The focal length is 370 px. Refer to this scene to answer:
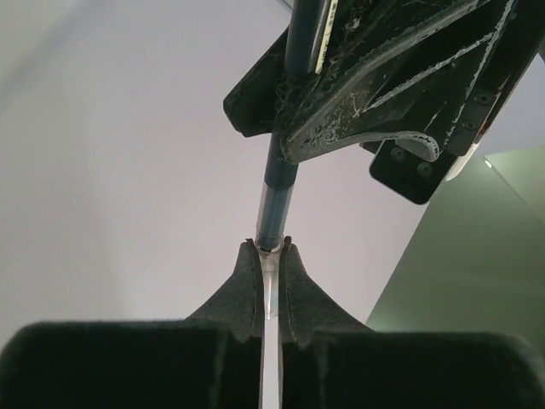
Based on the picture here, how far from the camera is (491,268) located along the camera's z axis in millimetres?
1140

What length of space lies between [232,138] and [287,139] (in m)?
0.753

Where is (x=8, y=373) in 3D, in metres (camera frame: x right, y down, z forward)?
(-0.023, 0.014, 0.031)

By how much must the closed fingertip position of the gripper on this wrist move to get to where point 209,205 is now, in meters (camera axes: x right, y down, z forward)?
(-0.138, -0.014, 0.654)

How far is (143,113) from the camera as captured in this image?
2.505 ft

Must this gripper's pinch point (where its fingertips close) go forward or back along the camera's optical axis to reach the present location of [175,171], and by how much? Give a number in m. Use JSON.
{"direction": "forward", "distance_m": 0.633}

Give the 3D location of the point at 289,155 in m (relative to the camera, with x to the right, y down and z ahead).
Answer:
(0.005, -0.013, 0.097)

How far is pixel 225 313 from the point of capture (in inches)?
3.03

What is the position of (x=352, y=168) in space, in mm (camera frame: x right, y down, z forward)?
(199, -91, 917)

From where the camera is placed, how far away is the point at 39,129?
0.695m

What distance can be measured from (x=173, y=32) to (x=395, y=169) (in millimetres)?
723

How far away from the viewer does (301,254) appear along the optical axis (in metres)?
0.859

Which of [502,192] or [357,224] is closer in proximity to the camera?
[357,224]

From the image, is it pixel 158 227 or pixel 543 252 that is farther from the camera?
pixel 543 252

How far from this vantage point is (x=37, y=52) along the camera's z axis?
692 mm

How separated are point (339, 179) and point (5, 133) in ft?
2.292

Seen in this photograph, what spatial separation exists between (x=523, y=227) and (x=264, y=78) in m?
1.378

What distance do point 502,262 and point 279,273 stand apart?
50.92 inches

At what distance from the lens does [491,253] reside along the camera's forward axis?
1.140 meters

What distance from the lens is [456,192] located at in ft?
3.547

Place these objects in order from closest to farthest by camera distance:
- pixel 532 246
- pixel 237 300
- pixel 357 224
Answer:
pixel 237 300, pixel 357 224, pixel 532 246

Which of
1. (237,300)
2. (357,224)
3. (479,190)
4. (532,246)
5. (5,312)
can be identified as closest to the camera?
(237,300)

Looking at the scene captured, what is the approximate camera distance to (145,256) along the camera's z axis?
754 mm

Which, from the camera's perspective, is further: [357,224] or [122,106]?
[357,224]

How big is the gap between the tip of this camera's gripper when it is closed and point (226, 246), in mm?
676

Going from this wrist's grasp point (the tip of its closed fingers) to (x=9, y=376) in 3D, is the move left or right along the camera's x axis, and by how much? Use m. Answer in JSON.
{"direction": "left", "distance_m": 0.022}

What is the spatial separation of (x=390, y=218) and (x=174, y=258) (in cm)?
55.0
